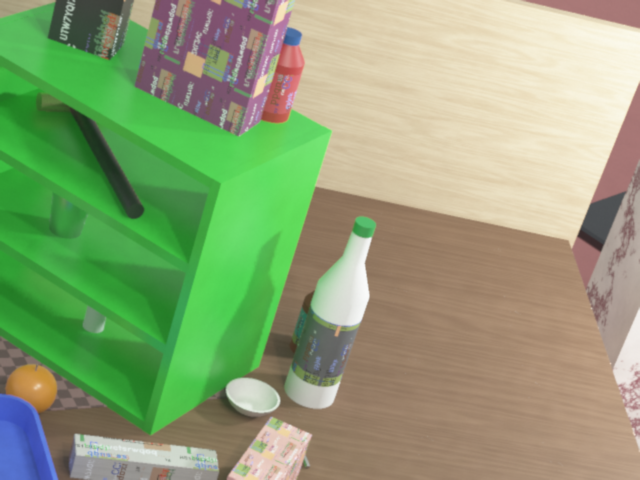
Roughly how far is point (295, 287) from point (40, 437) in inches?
26.64

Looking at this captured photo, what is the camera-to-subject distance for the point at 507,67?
3103mm

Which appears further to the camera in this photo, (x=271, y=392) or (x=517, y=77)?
(x=517, y=77)

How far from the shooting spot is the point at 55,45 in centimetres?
246.7

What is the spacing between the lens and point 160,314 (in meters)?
2.455

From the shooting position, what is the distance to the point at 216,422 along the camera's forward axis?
2.528 meters

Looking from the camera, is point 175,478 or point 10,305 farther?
point 10,305

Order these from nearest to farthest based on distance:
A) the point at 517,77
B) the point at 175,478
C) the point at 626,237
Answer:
the point at 175,478 → the point at 517,77 → the point at 626,237

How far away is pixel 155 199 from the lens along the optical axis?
245.0cm

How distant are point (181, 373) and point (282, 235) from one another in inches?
9.47

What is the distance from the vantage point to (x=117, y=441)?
236.7 cm

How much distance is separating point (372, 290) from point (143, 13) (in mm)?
604

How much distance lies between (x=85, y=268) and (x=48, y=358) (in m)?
0.140

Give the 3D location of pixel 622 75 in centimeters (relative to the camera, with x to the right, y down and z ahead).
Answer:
(52.7, -28.7, 312.4)

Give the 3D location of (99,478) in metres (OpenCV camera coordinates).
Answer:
(-0.289, 0.312, 2.348)

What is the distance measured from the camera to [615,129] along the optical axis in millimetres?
3179

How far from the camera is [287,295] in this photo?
286.6 cm

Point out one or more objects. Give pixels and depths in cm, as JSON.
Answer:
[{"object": "bowl", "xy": [252, 397], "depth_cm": 259.3}, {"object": "hammer", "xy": [99, 153], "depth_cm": 247.6}]
